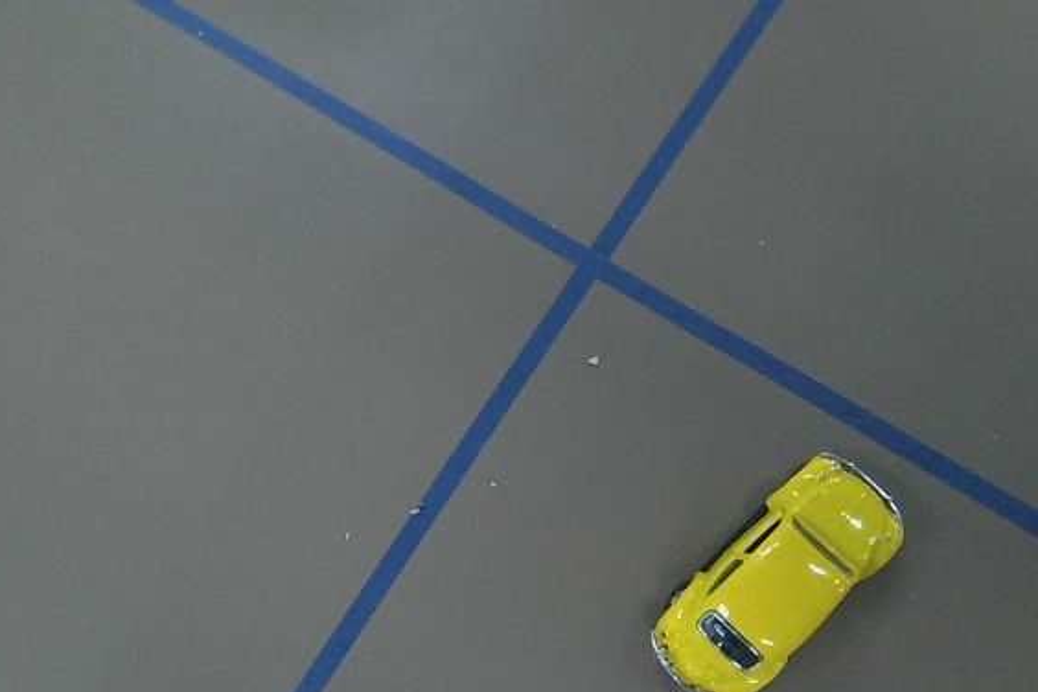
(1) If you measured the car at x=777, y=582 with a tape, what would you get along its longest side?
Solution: Maybe 10.8 cm.
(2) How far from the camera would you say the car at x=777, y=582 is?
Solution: That's 31.6 cm.
